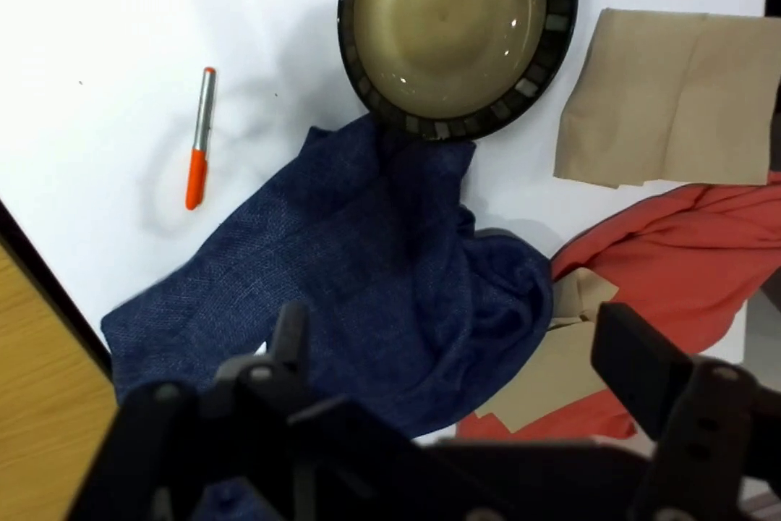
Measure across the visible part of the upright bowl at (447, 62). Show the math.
Real size: about 18.9 cm
Opposite edges: (346, 70), (557, 70)
Size in the image = 557 - 346 = 211 px
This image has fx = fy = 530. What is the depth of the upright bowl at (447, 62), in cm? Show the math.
Depth = focal length * real size / size in the image = 530 * 18.9 / 211 = 47.5 cm
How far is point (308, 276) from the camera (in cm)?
52.6
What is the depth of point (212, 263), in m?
0.539
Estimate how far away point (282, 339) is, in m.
0.133
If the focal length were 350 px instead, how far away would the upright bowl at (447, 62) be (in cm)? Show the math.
Depth = focal length * real size / size in the image = 350 * 18.9 / 211 = 31.4 cm
